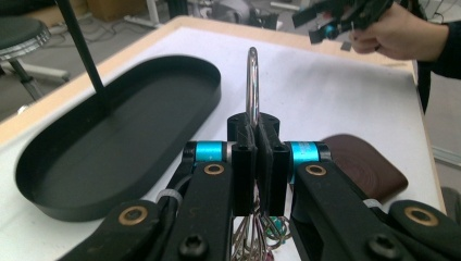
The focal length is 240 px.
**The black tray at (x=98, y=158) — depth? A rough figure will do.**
Around 28 centimeters

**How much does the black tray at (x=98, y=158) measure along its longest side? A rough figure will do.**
Around 28 centimeters

